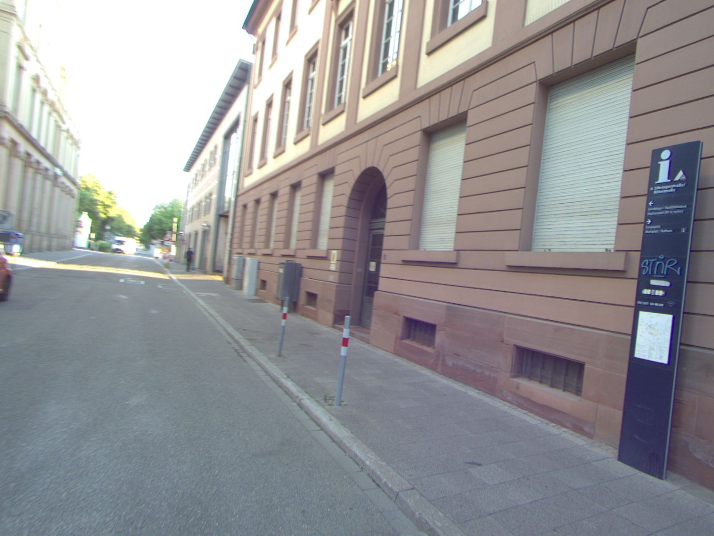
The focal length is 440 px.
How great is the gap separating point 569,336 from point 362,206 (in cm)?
692

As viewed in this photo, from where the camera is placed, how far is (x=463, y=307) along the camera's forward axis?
6641 millimetres

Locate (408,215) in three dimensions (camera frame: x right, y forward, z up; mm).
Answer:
(979, 8293, 942)

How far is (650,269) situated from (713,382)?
103 cm

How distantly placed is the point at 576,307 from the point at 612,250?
0.72m

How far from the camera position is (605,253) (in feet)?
16.1

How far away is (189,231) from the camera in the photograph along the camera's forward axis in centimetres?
4739

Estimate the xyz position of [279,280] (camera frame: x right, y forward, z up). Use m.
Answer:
(-2.69, 15.44, -0.41)

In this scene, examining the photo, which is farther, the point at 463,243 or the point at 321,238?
the point at 321,238

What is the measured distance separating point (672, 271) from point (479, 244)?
9.40 feet

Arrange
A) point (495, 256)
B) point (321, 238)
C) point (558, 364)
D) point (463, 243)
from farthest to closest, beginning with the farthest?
point (321, 238), point (463, 243), point (495, 256), point (558, 364)

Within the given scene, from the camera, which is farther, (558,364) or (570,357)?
(558,364)

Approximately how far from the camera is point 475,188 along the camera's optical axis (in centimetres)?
663

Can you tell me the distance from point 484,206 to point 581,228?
153 cm

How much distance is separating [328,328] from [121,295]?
7.58 metres

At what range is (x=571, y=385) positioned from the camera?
198 inches

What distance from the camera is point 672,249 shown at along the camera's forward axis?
3766 millimetres

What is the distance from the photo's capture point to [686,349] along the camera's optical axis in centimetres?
382

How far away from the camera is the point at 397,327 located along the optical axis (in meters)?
8.18

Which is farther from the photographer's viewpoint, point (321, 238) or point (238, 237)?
point (238, 237)

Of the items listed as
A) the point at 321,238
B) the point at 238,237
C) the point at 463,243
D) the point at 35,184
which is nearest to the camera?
the point at 463,243

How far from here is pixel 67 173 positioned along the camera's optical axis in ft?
138

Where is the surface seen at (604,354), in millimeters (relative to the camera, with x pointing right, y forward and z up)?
(2579, 4479, -866)
